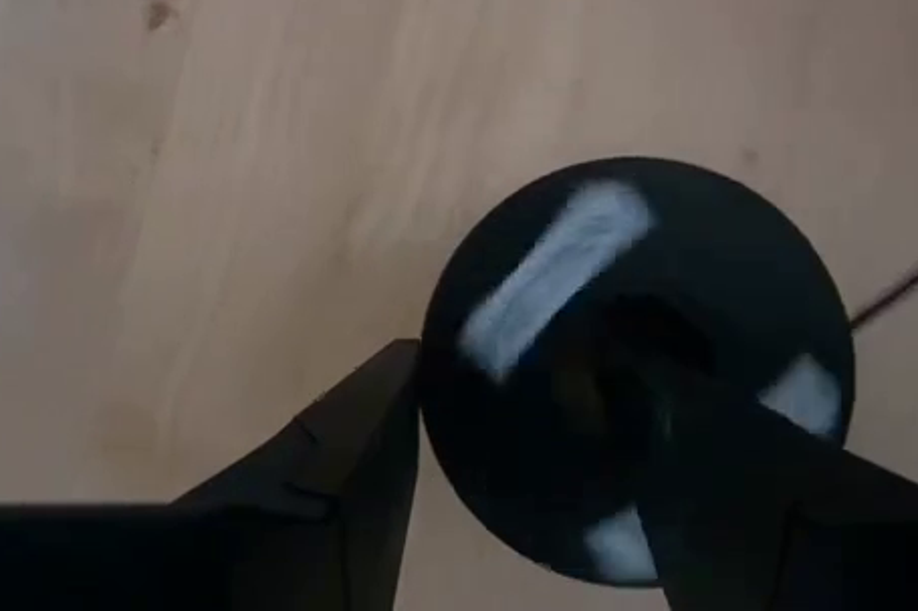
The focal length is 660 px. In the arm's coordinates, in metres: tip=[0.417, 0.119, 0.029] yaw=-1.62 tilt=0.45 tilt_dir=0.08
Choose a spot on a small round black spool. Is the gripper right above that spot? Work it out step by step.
Small round black spool: at (725, 271)
Where the gripper would land: (518, 367)
Offset right in the picture ≈ 0.033 m
Offset up in the picture ≈ 0.016 m
Picture right, in the arm's axes = (cos(yaw), sin(yaw)) = (cos(-1.62), sin(-1.62)) = (-0.049, -0.999)
Picture up, in the arm's axes = (-sin(yaw), cos(yaw)) = (0.999, -0.049)
Move = offset right × picture right + offset up × picture up = 0.033 × (-0.049, -0.999) + 0.016 × (0.999, -0.049) = (0.014, -0.034) m
New position = tip + move = (0.417, 0.119) + (0.014, -0.034) = (0.431, 0.085) m
Distance to move = √(0.014² + (-0.034)²) = 0.037 m
Lined up (within 0.02 m)? 0.037 ≥ 0.02, so no
